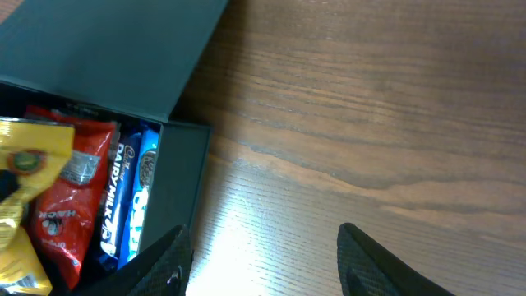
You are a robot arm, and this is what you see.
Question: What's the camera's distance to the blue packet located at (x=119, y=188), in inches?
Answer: 9.7 in.

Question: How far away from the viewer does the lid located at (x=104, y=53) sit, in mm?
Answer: 216 mm.

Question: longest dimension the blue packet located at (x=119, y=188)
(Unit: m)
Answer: 0.135 m.

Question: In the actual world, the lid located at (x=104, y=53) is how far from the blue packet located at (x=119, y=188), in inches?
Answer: 4.7 in.

